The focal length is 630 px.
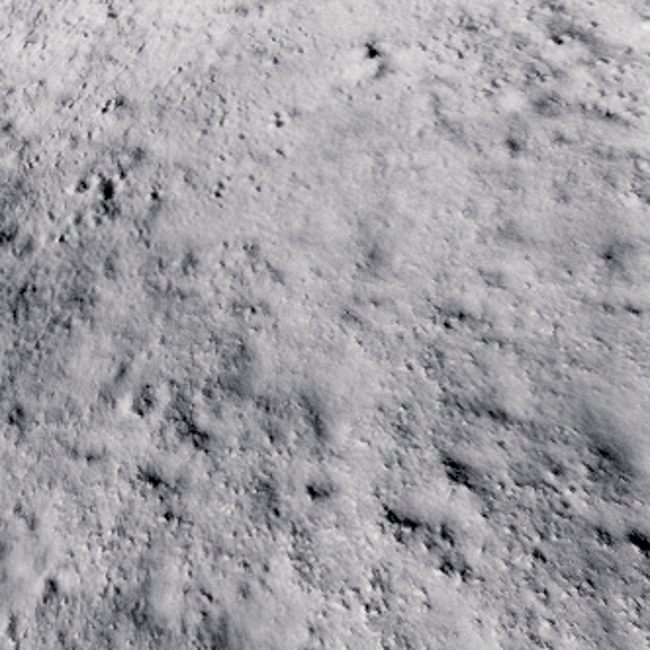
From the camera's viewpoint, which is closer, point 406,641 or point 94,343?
point 406,641

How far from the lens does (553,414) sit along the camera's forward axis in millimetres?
9297

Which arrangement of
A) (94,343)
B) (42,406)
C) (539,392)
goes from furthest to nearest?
(94,343), (42,406), (539,392)

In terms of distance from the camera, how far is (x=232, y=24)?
22.9 meters

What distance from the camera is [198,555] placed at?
28.0 ft

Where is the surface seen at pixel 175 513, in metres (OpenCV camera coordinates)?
(-2.31, 2.91, 9.11)

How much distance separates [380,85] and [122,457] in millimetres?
12108

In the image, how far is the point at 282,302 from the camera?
1231 centimetres

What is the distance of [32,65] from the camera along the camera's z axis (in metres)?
25.6

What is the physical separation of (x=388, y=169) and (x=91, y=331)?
7.48 meters

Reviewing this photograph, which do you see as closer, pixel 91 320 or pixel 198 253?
pixel 91 320

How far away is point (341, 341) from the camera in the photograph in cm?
1125

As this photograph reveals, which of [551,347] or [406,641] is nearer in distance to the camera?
[406,641]

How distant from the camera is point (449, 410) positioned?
966 centimetres

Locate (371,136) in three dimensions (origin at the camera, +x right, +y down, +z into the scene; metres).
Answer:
(0.99, -4.40, 15.88)

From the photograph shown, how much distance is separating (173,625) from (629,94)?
1383cm

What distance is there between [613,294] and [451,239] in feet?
10.1

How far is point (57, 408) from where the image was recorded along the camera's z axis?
1137 cm

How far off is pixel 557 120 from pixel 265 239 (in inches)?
264

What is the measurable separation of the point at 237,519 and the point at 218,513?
34cm

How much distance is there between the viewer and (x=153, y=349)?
474 inches

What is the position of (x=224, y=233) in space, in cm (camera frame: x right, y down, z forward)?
(-234, -198, 1432)

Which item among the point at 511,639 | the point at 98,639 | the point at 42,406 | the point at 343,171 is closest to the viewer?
the point at 511,639
